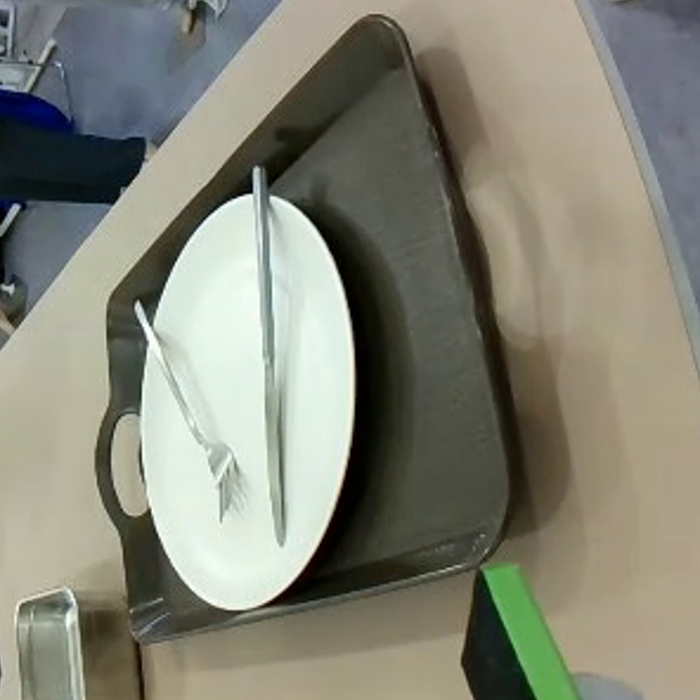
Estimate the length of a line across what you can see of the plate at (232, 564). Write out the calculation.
True size ≈ 25.3 cm
Edge pixels: (248, 197), (248, 608)
Apparent size = 608 - 197 = 411 px
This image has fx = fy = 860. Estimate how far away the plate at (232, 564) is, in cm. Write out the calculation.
Distance from the camera = focal length × true size / apparent size = 860 × 25.3 / 411 = 52.9 cm
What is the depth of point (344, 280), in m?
0.469
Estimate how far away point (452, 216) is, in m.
0.382
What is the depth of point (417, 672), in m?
0.401
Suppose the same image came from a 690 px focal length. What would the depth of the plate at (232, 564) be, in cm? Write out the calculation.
Distance from the camera = focal length × true size / apparent size = 690 × 25.3 / 411 = 42.5 cm
